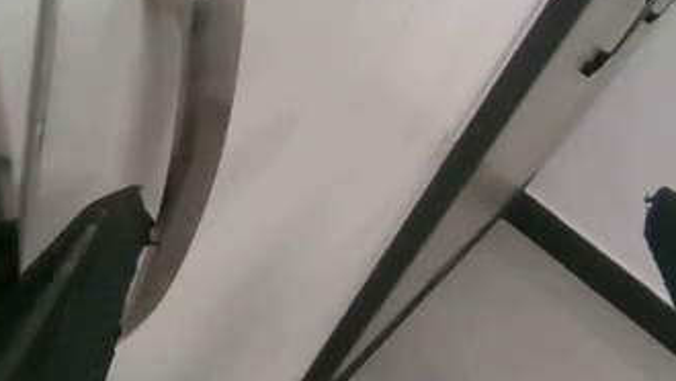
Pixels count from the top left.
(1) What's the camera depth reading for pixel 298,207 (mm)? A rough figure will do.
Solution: 279 millimeters
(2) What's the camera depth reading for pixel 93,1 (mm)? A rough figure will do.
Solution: 124 millimeters
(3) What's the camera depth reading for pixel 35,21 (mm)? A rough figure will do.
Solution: 115 millimeters
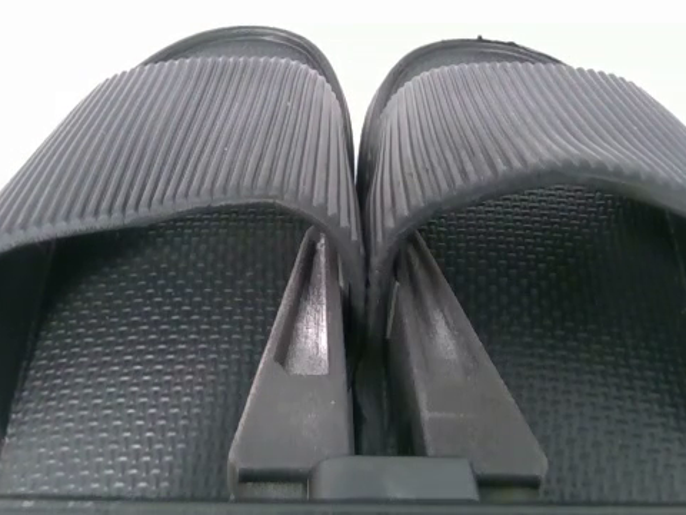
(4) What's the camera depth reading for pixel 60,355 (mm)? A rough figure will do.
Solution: 103 millimeters
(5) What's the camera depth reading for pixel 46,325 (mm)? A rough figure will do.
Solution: 106 millimeters
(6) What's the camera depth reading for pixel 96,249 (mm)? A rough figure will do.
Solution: 115 millimeters
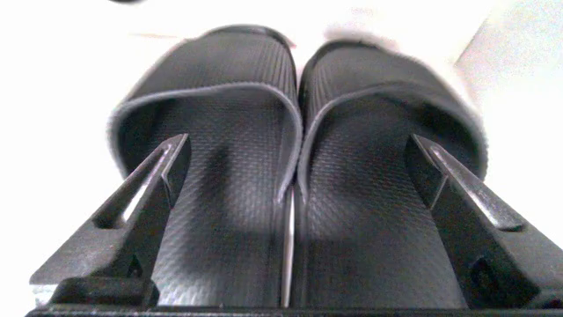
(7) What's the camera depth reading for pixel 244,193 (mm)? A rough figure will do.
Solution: 146 millimeters
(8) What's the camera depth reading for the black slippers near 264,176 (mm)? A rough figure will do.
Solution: 150 millimeters
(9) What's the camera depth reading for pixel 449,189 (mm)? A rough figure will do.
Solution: 93 millimeters
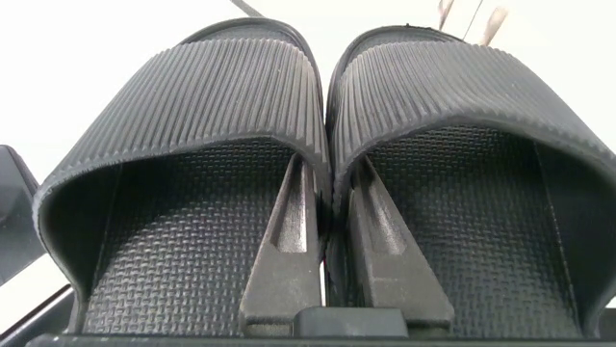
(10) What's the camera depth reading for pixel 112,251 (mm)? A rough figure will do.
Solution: 96 millimeters
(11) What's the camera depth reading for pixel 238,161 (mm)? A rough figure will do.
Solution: 111 millimeters
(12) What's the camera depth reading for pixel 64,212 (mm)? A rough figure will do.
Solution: 86 millimeters
